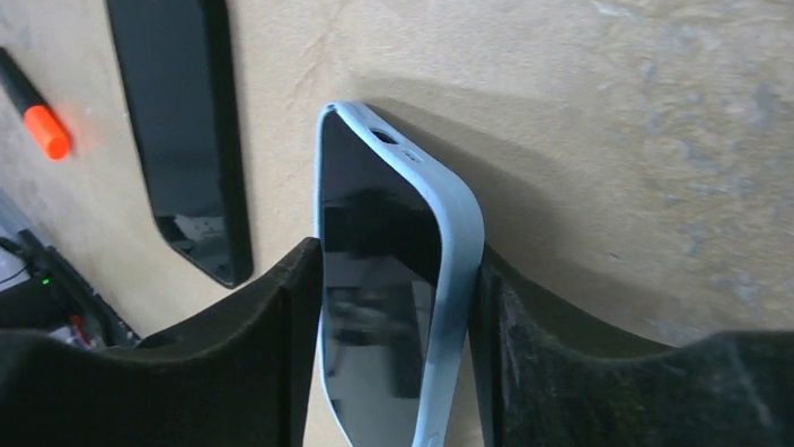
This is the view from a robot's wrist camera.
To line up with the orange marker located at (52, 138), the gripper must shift left.
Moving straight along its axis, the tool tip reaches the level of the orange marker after 16.2 cm.
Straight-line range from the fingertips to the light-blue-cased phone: 1.6 cm.
